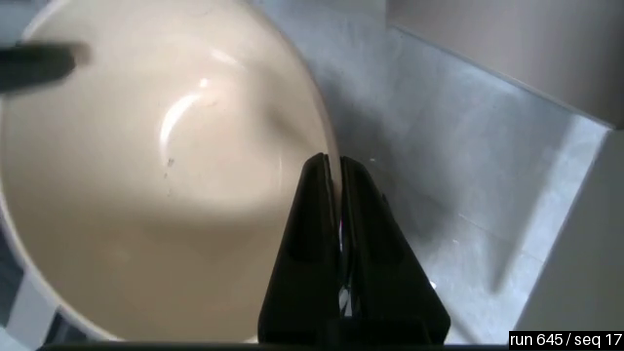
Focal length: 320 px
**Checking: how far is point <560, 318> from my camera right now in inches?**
Around 17.3 inches.

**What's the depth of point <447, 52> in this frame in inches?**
Around 20.7 inches.

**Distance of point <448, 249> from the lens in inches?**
Around 26.5 inches.

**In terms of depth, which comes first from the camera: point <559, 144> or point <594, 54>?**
Point <594, 54>.

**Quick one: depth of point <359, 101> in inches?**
Around 27.2 inches.

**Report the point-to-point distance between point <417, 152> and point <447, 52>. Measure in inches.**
Around 8.3 inches.

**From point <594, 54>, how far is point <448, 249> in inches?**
Around 16.3 inches.

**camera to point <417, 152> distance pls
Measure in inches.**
Around 26.3 inches.

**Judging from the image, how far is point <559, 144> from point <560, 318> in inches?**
Around 12.6 inches.

